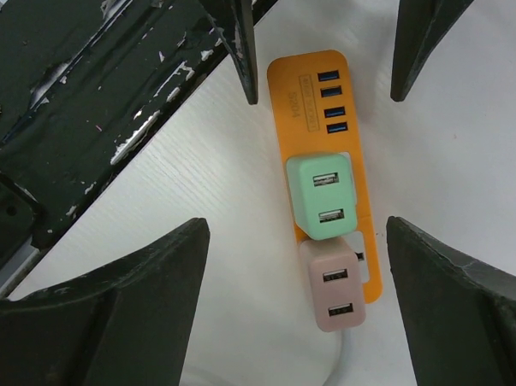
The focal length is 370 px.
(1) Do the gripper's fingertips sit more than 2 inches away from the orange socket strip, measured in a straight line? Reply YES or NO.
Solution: YES.
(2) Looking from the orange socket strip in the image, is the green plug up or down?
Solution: Down.
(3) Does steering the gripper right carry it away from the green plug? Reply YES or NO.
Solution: NO.
